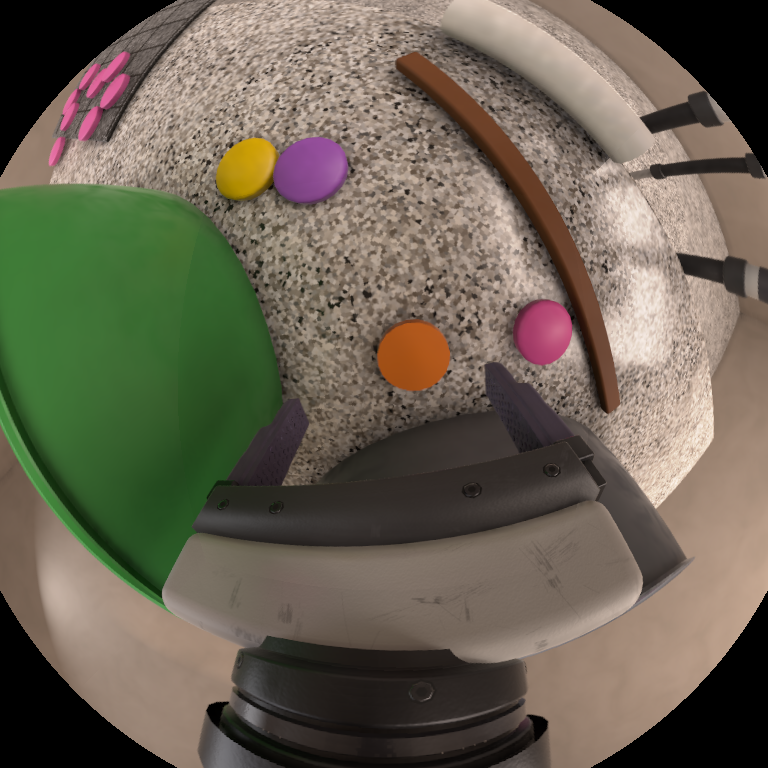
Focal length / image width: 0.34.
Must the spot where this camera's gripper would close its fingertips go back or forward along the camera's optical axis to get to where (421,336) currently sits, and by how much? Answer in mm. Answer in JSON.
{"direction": "forward", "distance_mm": 66}

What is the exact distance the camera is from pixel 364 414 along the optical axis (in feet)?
0.90

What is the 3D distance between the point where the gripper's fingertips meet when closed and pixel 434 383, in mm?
94

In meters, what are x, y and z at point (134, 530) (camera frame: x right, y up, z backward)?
(-0.113, -0.066, -0.067)

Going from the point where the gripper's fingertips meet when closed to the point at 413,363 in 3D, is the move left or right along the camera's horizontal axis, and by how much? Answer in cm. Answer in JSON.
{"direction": "right", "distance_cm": 2.2}

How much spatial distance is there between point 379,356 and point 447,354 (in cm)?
5.9

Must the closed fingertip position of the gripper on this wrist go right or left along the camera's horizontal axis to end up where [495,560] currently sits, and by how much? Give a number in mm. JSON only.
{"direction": "right", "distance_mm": 16}

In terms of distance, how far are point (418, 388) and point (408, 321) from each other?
0.204 ft

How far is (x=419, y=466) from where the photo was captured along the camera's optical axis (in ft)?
0.71

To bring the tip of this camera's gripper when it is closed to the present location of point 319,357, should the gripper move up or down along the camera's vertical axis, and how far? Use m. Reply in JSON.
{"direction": "up", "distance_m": 0.033}

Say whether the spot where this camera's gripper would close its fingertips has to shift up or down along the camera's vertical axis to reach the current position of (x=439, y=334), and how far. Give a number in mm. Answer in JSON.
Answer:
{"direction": "up", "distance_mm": 49}

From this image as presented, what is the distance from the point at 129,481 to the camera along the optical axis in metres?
0.07

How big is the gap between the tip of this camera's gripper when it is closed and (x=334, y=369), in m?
0.11

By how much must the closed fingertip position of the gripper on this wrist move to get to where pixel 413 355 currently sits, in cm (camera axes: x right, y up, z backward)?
(2.1, 3.2, -7.3)

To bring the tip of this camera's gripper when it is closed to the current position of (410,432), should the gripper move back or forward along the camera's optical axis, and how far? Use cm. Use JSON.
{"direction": "forward", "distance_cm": 11.2}

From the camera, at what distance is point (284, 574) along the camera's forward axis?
0.04 meters

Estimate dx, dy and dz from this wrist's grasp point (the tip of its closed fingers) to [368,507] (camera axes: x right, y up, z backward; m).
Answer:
(-0.008, -0.022, 0.095)

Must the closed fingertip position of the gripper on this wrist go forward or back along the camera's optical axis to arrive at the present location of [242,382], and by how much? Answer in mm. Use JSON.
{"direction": "forward", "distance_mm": 29}

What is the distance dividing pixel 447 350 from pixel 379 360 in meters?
0.06

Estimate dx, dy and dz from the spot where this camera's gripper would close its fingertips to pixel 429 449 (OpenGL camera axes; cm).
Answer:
(3.7, -5.2, -7.8)
